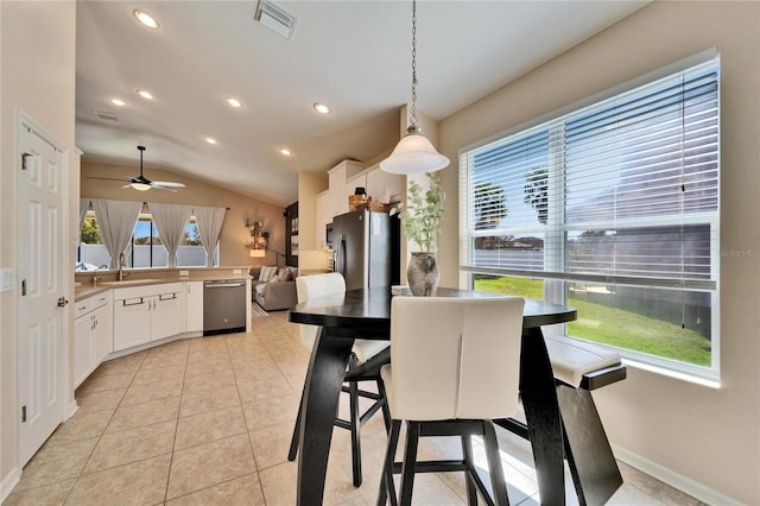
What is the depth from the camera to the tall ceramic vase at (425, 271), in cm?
157.6
